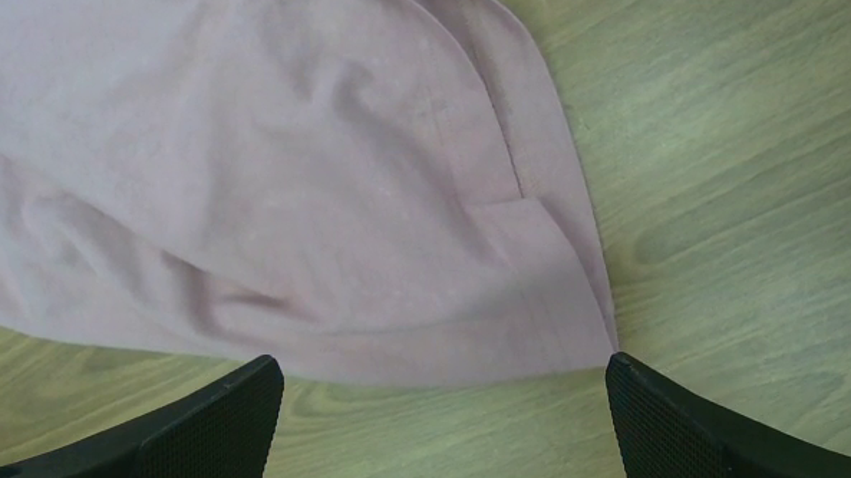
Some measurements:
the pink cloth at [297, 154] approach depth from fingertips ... 13 cm.
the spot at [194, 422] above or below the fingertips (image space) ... Below.
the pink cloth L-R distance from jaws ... Left by 7 cm.
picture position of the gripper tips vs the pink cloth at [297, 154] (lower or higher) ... Lower.
